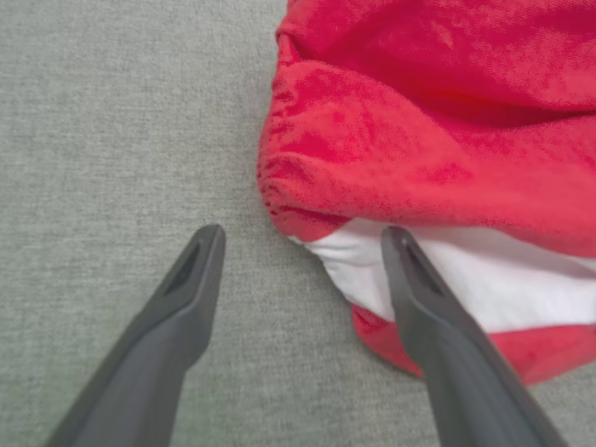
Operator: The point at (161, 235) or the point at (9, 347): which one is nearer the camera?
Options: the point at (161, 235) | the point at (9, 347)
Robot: the point at (9, 347)
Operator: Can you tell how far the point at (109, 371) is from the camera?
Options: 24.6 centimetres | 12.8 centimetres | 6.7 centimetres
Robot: 6.7 centimetres
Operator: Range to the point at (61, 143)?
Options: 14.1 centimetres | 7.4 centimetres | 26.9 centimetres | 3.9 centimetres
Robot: 14.1 centimetres
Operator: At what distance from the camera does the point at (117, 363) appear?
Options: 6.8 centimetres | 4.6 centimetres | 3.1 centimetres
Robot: 6.8 centimetres
